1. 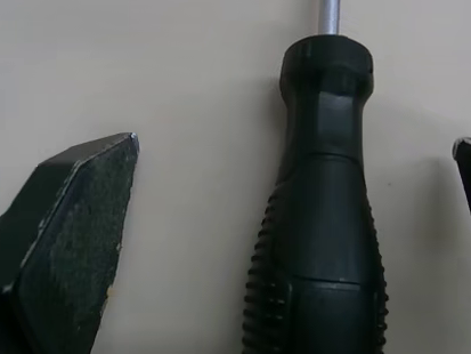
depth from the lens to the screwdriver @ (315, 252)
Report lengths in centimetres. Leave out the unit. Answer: 7.1
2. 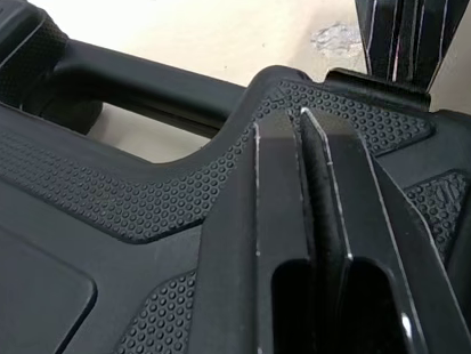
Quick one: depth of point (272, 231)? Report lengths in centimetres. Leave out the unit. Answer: 6.1
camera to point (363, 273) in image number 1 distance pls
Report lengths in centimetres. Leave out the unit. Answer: 7.0
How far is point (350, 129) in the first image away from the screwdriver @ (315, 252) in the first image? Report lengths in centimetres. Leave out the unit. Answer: 2.8
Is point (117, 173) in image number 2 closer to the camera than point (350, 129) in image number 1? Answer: Nope
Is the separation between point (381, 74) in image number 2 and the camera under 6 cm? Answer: Nope
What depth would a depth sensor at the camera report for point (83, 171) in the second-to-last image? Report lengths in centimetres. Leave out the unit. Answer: 7.3
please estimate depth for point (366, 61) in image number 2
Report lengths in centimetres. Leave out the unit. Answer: 13.8
